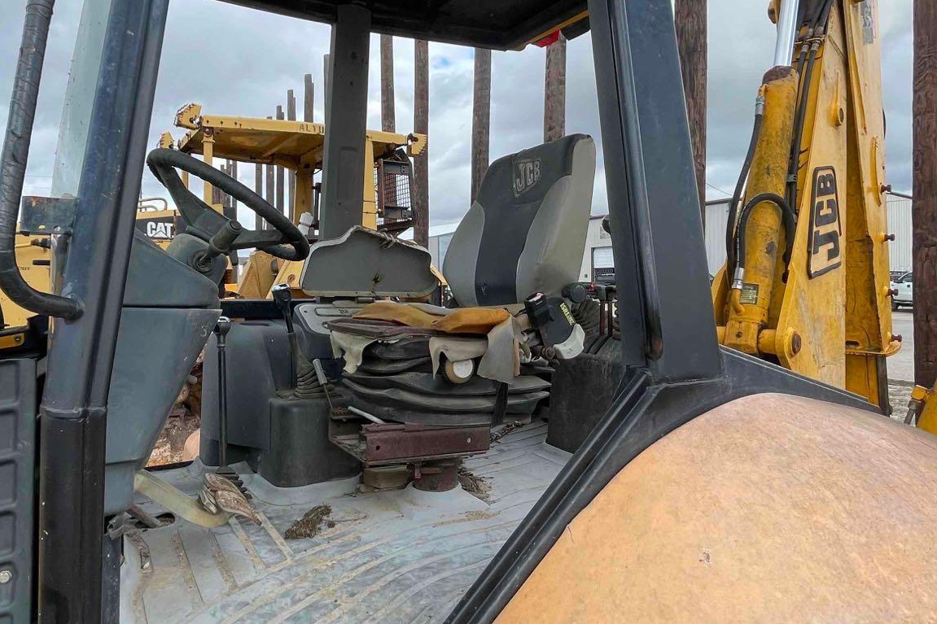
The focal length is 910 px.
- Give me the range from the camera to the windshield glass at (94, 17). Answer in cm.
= 130.6
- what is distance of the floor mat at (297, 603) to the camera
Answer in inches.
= 62.6
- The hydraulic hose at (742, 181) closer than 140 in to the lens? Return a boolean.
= True
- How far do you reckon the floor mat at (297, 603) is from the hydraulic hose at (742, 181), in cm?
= 153.3
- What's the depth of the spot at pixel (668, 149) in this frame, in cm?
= 139.0
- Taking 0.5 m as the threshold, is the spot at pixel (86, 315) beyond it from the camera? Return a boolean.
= True
